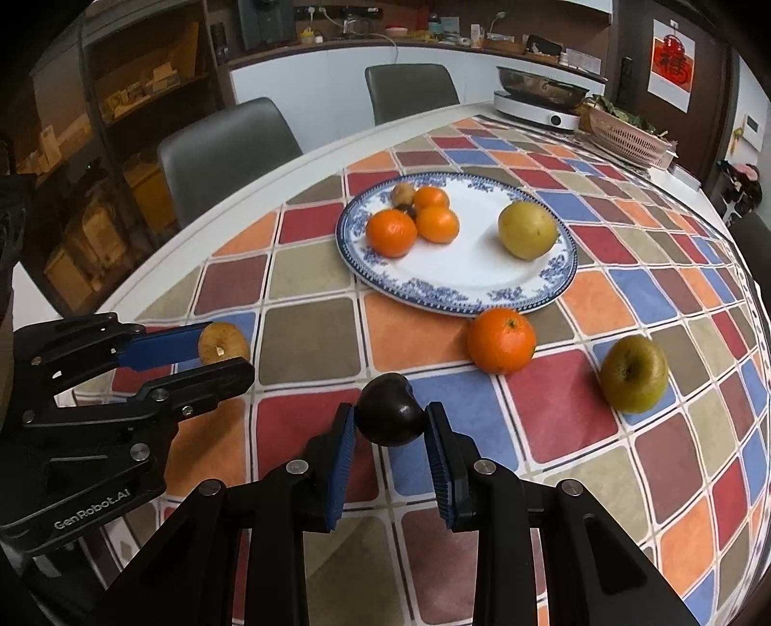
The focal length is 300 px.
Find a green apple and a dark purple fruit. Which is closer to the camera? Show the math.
Green apple: at (632, 374), depth ≈ 12.7 cm
Dark purple fruit: at (390, 410), depth ≈ 10.5 cm
Comparison: 10.5 < 12.7
Answer: dark purple fruit
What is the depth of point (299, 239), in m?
0.27
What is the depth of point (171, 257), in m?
0.28
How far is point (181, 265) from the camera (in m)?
0.27
